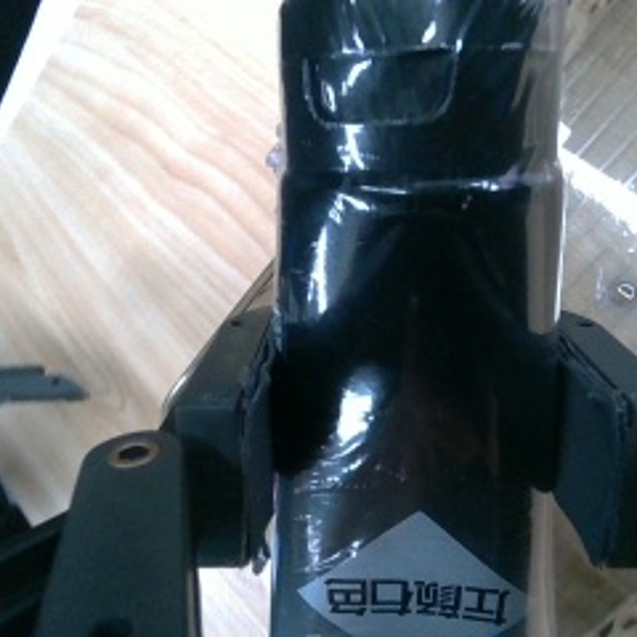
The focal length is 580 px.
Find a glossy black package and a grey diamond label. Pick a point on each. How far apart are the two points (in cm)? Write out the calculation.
Glossy black package: pixel (418, 258), depth: about 7.2 cm
Grey diamond label: pixel (415, 590), depth: about 7.7 cm
Gap in the image plane: about 4.4 cm
Depth gap = 7.7 - 7.2 = 0.5 cm
Distance = sqrt(gap in the image plane^2 + depth gap^2) = sqrt(4.4^2 + 0.5^2) = 4.4 cm
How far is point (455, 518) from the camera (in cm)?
7.5
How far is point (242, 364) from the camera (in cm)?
7.8
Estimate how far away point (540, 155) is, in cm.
7.3
